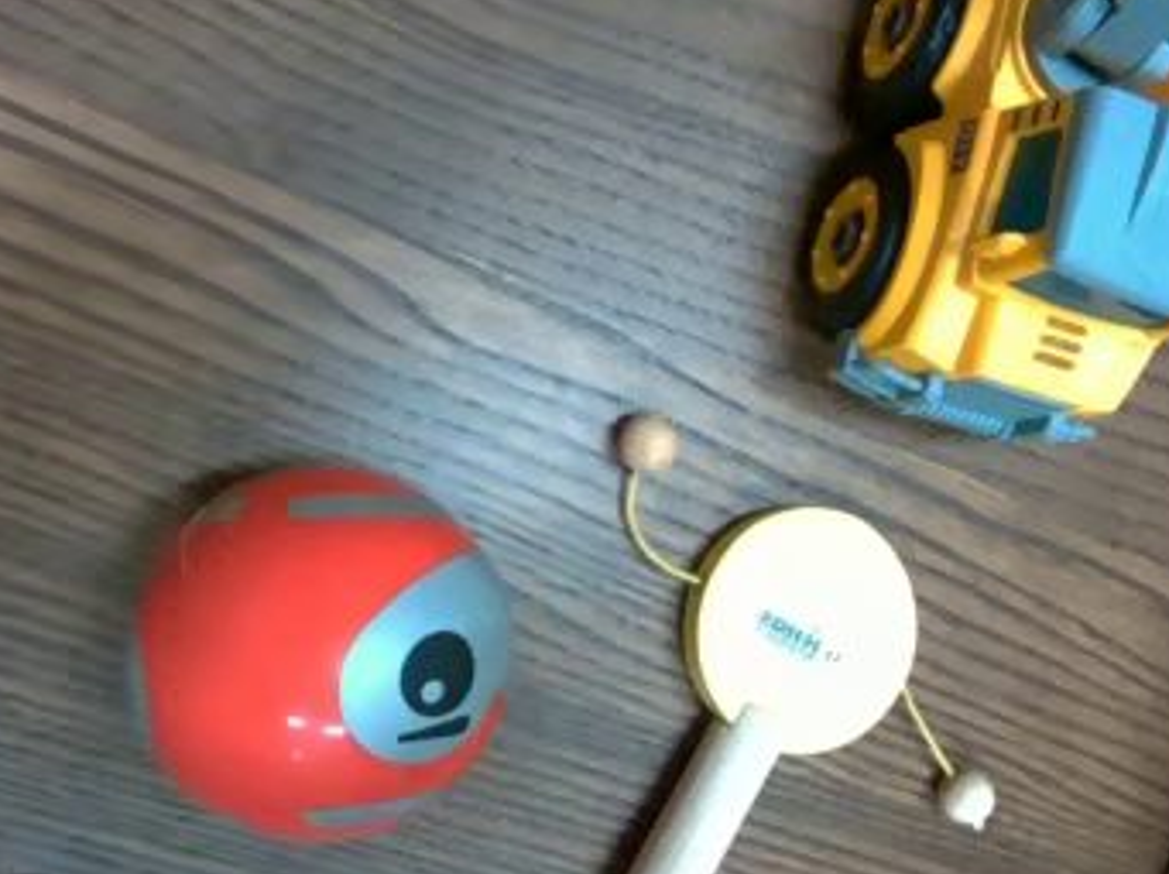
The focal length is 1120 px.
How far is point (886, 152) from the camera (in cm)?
20.9
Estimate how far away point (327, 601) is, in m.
0.154
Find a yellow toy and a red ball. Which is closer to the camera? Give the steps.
Yellow toy: at (1040, 227), depth ≈ 17.6 cm
Red ball: at (323, 622), depth ≈ 15.3 cm
Depths: 15.3 < 17.6
Answer: red ball
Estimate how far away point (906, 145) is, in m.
0.202
